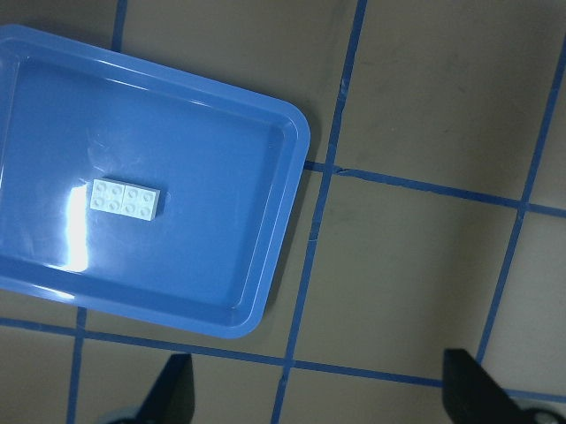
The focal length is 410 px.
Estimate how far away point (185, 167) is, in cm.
45.4
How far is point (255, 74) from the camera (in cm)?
44.1
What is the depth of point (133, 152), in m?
0.45
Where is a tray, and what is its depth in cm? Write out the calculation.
Position in the image: (89, 112)
Opposite edges: (93, 308), (159, 66)
Span in pixels = √((159 - 93)² + (308 - 66)²) = 251 px
Real span ≈ 26.5 cm
Depth = focal length × real span / span in pixels = 410 × 26.5 / 251 = 43.3 cm
